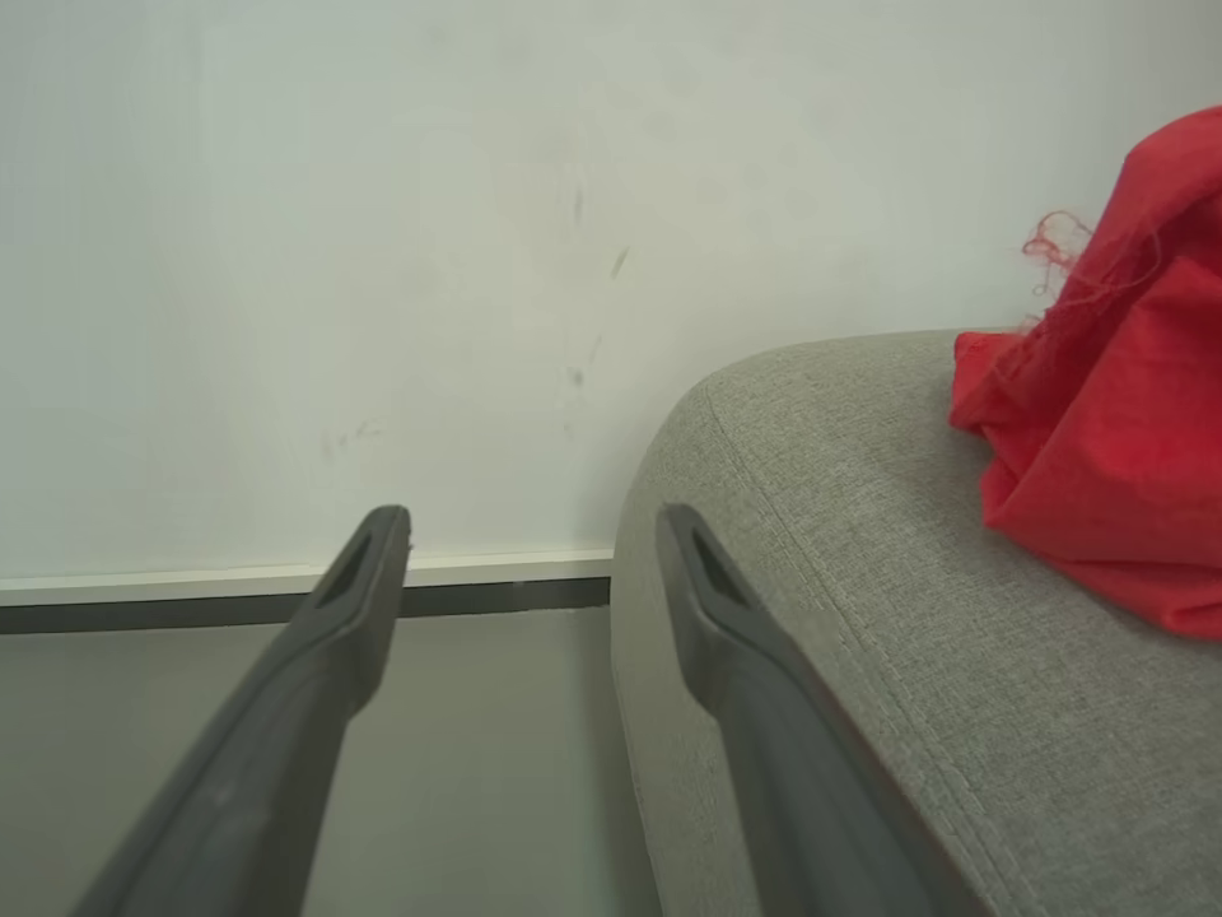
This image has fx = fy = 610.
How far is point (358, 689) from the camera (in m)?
0.09
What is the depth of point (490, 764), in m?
0.50
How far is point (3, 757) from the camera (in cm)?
48.9
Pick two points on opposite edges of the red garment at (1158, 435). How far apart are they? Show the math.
True span ~ 12.3 cm
Opposite edges: (1158, 131), (1158, 624)
Span in the image = 624 - 131 = 493 px
